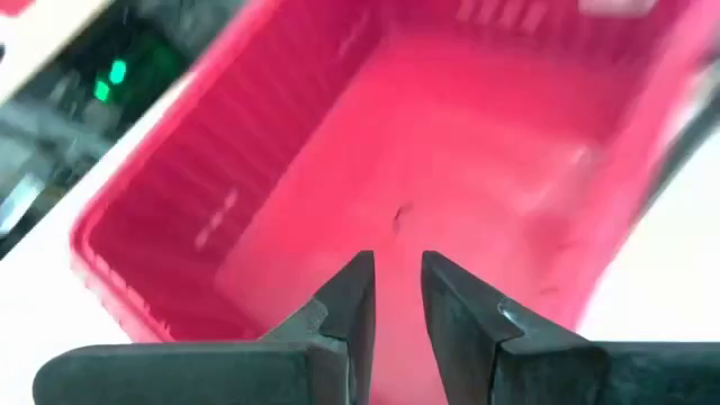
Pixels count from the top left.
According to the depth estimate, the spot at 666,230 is 386 mm from the camera.
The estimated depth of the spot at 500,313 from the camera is 68 mm.
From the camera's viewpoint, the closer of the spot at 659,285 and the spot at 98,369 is the spot at 98,369.
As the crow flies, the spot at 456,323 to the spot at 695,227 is 447 mm.
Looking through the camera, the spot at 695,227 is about 378 mm away.
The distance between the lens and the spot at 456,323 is 75 mm.
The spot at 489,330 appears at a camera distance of 62 mm.
